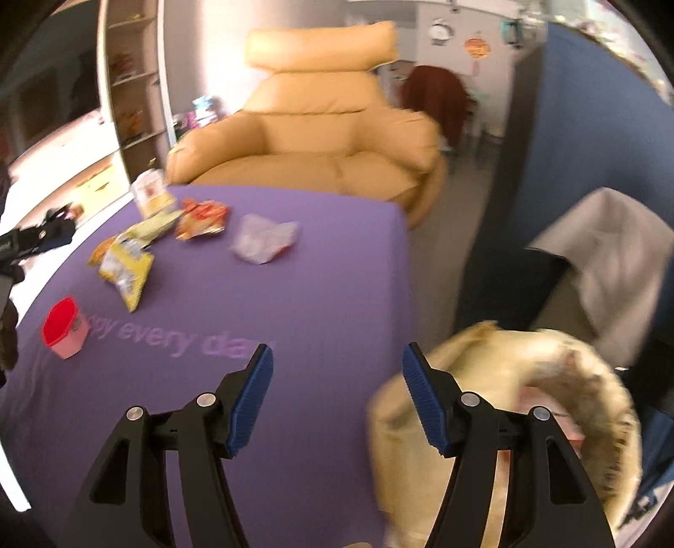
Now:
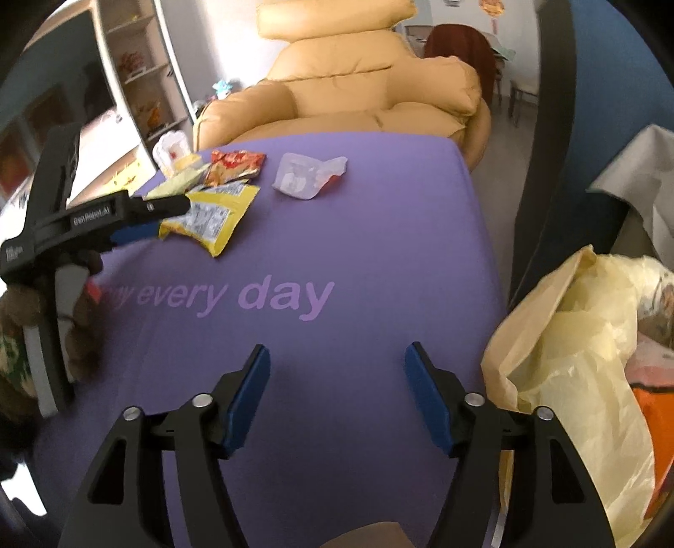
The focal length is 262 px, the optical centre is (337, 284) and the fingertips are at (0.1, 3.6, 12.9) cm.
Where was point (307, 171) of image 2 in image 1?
[263, 233]
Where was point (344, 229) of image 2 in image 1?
[286, 296]
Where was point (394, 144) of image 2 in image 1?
[344, 209]
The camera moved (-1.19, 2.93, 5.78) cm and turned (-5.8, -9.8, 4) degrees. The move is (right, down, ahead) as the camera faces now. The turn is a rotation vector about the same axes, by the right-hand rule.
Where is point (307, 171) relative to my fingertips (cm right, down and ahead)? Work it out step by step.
Match in image 1: (263, 233)
Lens distortion: too large to triangulate
Depth ≈ 25.6 cm
Right of the camera ≈ -3.2 cm
Down from the camera ≈ -11.9 cm
Offset = (right, down, depth) - fingertips = (-3.2, -11.9, 25.6) - (0.1, 3.6, 12.9) = (-3.3, -15.5, 12.7) cm
Between the fingers? no
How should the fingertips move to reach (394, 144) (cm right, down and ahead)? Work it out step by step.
Match in image 1: (344, 209)
Lens distortion: too large to triangulate
Depth ≈ 28.4 cm
Right of the camera ≈ 7.1 cm
Down from the camera ≈ -17.2 cm
Offset = (right, down, depth) - fingertips = (7.1, -17.2, 28.4) - (0.1, 3.6, 12.9) = (7.0, -20.8, 15.5) cm
Between the fingers? no
